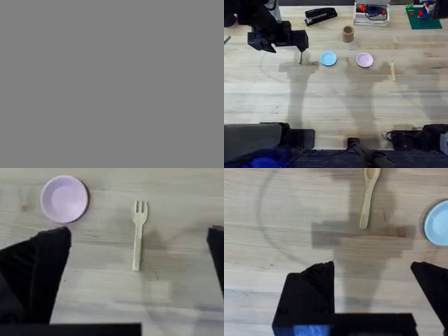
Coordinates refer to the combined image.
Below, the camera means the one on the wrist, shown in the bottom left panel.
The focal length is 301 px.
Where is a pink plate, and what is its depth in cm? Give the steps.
Pixel: (65, 199)
Edge pixels: (39, 199), (89, 199)
Apparent span = 89 - 39 = 50 px
Real span ~ 8.3 cm
Depth = focal length * real span / apparent span = 301 * 8.3 / 50 = 50.0 cm
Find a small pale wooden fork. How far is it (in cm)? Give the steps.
Pixel: (139, 234)
Edge pixels: (140, 265), (141, 201)
Apparent span = sqrt((141 - 140)**2 + (265 - 201)**2) = 64 px
Real span ~ 10.4 cm
Depth = focal length * real span / apparent span = 301 * 10.4 / 64 = 48.9 cm
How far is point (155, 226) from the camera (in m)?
0.49
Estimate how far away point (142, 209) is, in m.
0.49
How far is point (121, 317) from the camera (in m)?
0.48
